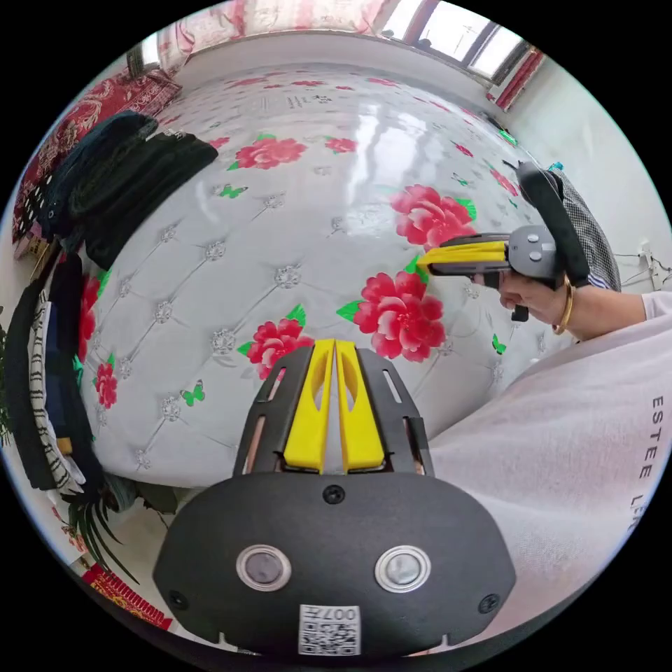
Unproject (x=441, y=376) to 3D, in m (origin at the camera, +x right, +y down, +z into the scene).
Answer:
(0.148, 0.049, 0.262)

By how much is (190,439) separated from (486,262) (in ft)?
1.398

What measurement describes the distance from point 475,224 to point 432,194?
0.113 m

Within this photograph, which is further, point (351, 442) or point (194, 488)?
point (194, 488)

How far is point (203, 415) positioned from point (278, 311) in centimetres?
16.8

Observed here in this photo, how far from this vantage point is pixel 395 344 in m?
0.255

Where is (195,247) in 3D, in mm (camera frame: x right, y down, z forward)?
(-223, -148, 237)

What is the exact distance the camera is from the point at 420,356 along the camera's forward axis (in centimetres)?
25.8

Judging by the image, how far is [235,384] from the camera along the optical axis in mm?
221

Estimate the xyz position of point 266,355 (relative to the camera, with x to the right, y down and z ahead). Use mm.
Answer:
(-90, 15, 232)

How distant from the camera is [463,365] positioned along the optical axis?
270 mm

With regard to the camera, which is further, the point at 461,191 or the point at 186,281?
the point at 461,191

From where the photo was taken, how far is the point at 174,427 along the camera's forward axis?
0.647 feet

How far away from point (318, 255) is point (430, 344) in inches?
7.91

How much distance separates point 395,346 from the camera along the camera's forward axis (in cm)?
25.4

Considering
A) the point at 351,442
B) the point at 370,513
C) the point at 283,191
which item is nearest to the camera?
the point at 370,513

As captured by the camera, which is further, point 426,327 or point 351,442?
point 426,327

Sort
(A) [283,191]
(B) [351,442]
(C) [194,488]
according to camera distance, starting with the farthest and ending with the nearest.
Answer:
(A) [283,191], (C) [194,488], (B) [351,442]

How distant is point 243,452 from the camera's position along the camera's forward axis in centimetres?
6.1

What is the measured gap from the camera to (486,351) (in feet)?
0.916

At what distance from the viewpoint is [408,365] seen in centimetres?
25.4

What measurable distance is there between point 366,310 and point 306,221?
0.545 feet
